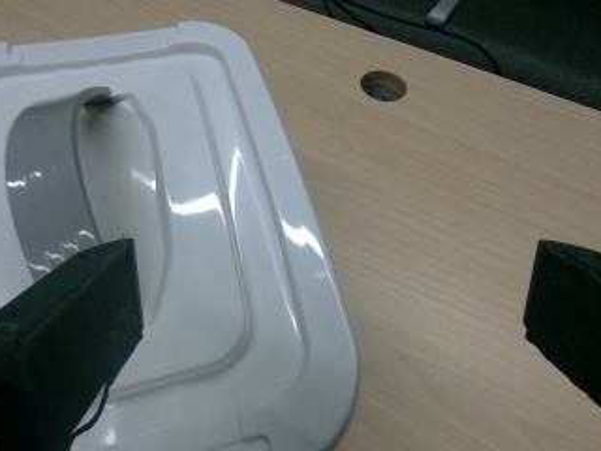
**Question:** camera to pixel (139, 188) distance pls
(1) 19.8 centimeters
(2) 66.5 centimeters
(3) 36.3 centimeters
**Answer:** (1) 19.8 centimeters

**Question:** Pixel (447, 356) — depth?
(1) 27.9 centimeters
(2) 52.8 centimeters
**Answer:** (1) 27.9 centimeters

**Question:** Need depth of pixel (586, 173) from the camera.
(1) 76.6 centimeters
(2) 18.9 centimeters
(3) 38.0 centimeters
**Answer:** (3) 38.0 centimeters

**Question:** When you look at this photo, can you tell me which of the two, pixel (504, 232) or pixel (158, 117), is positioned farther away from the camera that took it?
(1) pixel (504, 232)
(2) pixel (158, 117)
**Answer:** (1) pixel (504, 232)

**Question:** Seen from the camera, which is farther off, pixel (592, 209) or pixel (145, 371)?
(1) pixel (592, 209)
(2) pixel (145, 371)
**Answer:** (1) pixel (592, 209)

